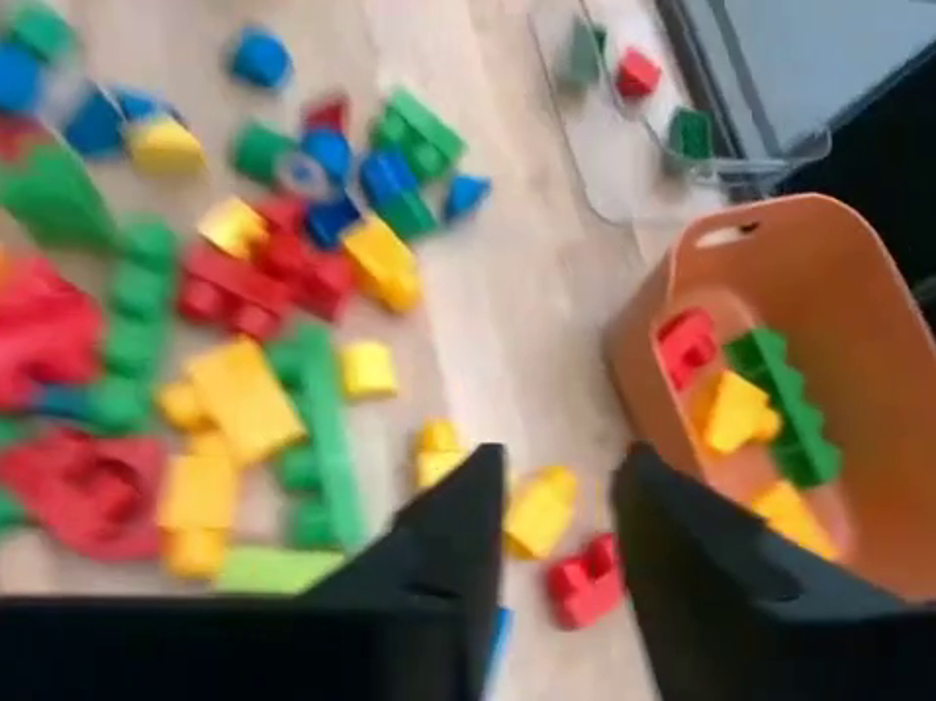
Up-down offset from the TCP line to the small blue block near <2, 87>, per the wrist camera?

Up by 2.9 inches

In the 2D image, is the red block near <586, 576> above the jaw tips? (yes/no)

No

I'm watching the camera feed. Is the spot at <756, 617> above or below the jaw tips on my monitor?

Below

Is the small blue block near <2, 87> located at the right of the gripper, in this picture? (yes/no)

No

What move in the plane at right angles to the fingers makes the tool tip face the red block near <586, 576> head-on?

Right by 1.6 inches; down by 8.3 inches

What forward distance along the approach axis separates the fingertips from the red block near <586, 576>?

About 8.9 inches

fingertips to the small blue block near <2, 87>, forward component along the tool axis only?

About 12.0 inches

